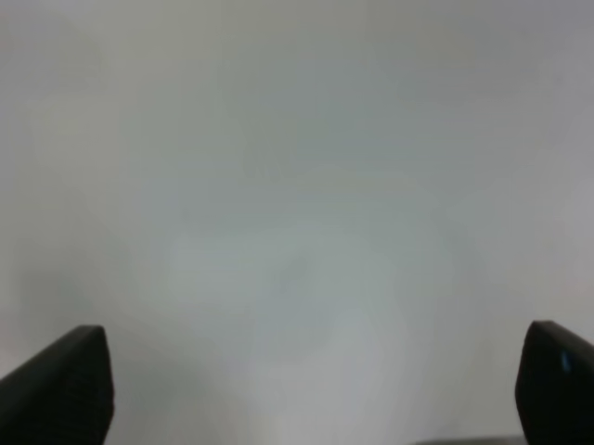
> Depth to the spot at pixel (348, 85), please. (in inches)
7.1 inches, roughly.
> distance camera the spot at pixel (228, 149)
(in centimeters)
Somewhere near 18.7 centimeters.
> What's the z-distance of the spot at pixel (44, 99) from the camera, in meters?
Roughly 0.179 meters from the viewpoint.
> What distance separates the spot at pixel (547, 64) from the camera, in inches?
Somewhere near 7.1 inches.
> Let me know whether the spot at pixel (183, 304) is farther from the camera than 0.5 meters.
No.
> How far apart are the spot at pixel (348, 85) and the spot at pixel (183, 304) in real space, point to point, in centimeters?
It comes to 9.7 centimeters.
